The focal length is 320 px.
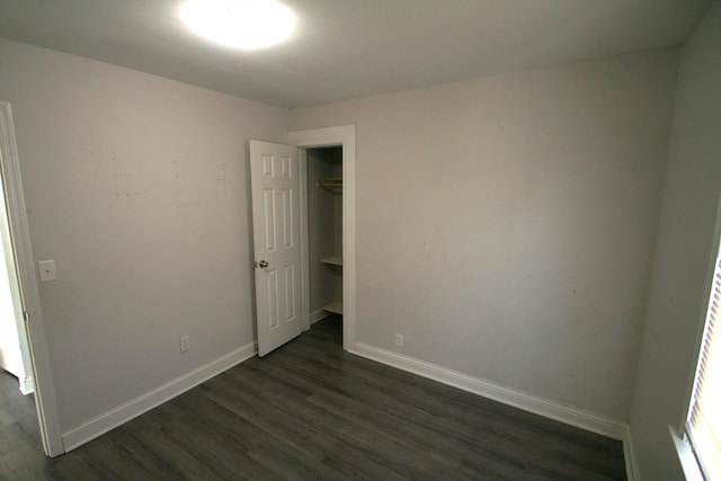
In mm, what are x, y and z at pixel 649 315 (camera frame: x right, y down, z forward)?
(1706, 446, 1862)

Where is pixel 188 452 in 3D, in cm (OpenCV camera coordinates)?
(-109, 134, 200)

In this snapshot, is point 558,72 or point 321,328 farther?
point 321,328

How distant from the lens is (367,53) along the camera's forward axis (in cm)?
190

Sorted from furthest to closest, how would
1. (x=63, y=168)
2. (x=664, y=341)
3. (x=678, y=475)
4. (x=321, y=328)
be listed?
1. (x=321, y=328)
2. (x=63, y=168)
3. (x=664, y=341)
4. (x=678, y=475)

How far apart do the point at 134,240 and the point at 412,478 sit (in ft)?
7.85

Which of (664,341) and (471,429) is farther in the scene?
(471,429)

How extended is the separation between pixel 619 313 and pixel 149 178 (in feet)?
10.9

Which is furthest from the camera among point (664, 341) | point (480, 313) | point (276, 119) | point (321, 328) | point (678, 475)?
point (321, 328)

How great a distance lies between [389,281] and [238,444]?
1.68 m

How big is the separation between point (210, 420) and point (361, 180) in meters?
2.26

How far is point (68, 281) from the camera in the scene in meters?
1.96

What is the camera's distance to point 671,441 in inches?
49.4

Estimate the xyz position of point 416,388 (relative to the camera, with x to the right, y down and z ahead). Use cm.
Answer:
(47, 125, 267)

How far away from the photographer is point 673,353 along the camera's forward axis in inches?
55.3

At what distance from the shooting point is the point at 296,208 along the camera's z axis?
137 inches

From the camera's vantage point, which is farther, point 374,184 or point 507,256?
point 374,184

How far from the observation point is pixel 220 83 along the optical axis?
2.48m

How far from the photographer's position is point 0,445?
6.60ft

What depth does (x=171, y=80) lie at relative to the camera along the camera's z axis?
2.38 metres

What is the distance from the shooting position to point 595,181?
2.01 meters

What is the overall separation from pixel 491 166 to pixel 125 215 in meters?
2.64

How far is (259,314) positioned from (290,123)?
79.4 inches
